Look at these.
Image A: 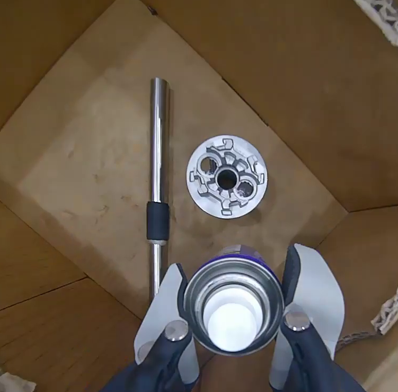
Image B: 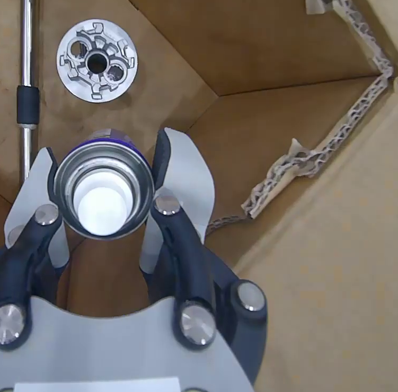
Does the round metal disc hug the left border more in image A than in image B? No
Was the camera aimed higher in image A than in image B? Yes
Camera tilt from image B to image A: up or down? Up
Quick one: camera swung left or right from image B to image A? Left
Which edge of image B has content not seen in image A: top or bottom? Bottom
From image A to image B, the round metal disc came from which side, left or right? Right
